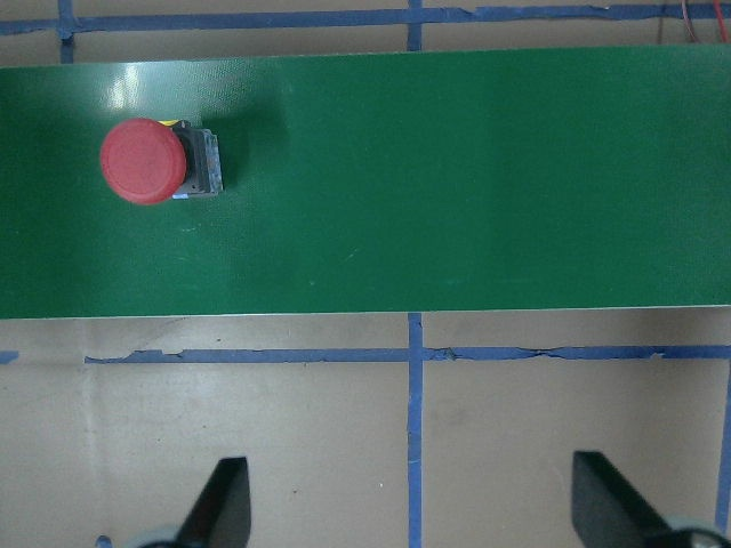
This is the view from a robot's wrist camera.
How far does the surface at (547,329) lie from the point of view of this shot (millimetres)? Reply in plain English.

About 391 mm from the camera.

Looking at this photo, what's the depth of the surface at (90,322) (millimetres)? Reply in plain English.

Maybe 396 mm.

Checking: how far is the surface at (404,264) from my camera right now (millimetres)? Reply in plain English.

315 mm or so.

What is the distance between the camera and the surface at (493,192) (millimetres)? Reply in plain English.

Its depth is about 310 mm.

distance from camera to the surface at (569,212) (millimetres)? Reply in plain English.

310 mm from the camera.

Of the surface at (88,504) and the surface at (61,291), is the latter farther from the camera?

No.

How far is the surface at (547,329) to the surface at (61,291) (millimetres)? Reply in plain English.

About 328 mm, straight-line.

